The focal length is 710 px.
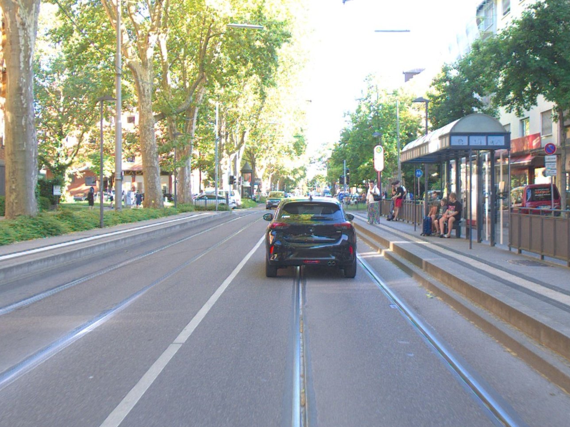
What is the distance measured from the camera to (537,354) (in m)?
6.40

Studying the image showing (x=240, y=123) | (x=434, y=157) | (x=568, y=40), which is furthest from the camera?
(x=240, y=123)

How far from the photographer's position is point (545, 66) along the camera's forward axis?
25.6 meters

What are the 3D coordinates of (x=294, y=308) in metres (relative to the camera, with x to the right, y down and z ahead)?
(0.13, 1.24, 9.83)

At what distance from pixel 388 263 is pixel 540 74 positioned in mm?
14160

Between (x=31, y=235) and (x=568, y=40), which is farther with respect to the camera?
(x=568, y=40)

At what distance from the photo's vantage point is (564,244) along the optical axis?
12.8 metres

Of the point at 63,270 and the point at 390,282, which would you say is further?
the point at 63,270

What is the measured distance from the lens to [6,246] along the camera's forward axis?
1714cm

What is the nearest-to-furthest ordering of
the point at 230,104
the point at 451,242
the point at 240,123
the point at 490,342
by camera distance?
the point at 490,342 < the point at 451,242 < the point at 230,104 < the point at 240,123

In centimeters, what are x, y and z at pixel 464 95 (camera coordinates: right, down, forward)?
(1046, -658, 4102)

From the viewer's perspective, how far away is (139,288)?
11.9m

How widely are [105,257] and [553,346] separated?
12465 mm

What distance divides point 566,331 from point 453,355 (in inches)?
43.5

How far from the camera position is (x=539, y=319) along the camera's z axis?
691cm

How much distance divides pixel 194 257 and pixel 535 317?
11479 mm

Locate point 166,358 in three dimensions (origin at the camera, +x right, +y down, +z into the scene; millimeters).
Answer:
(-1114, 1296, 6821)

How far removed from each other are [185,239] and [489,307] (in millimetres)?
16828

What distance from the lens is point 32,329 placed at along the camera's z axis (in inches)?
330

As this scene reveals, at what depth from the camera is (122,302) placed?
1041 centimetres

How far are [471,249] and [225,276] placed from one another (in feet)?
18.2

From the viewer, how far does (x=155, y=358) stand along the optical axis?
270 inches

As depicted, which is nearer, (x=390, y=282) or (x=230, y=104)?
(x=390, y=282)
